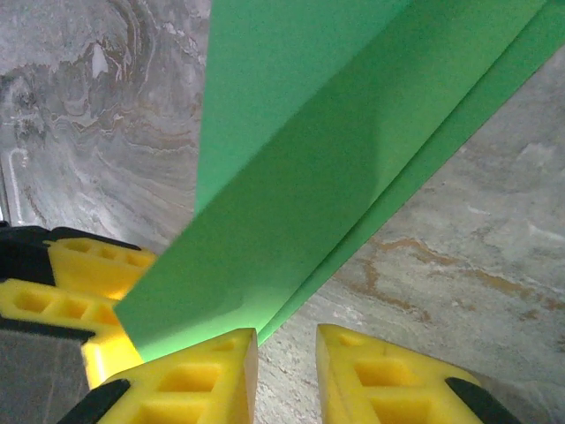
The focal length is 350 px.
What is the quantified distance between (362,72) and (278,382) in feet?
0.36

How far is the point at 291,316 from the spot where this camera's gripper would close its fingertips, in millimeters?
26

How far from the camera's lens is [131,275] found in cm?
14.6

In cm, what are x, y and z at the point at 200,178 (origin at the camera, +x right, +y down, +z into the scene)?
(-3.4, -1.4, 14.2)

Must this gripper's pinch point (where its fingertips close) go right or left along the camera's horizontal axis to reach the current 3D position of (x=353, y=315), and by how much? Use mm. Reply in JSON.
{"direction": "right", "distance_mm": 20}

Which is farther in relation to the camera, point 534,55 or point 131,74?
point 131,74

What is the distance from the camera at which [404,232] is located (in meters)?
0.09

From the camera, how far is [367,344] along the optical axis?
7.8 cm

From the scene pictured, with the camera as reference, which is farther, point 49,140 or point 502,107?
point 49,140

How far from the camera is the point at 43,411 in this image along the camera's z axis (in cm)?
10.1

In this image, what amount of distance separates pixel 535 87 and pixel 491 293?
4.4cm

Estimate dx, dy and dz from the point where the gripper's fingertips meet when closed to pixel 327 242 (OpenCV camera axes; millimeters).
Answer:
(12, -27, 8)

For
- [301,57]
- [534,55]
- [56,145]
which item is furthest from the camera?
[56,145]

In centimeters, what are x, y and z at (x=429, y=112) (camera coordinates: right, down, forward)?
(3.4, -2.3, 7.9)

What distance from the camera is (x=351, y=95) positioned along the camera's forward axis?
0.09 metres

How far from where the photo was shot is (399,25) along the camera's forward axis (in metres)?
0.08

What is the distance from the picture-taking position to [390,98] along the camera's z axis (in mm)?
84

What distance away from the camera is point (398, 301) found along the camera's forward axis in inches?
3.60

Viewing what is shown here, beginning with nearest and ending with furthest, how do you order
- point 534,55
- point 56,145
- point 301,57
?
point 534,55 < point 301,57 < point 56,145

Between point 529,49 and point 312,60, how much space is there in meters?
0.05

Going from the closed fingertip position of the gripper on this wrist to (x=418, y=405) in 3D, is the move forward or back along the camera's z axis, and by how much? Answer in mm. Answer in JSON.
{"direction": "back", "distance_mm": 35}

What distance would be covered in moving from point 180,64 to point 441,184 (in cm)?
11.5

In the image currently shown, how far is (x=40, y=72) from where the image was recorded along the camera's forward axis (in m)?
0.27

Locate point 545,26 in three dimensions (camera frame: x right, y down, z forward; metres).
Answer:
(0.049, -0.035, 0.064)

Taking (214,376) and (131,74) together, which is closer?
(214,376)

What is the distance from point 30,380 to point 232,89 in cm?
11.0

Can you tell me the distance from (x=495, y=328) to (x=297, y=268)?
55mm
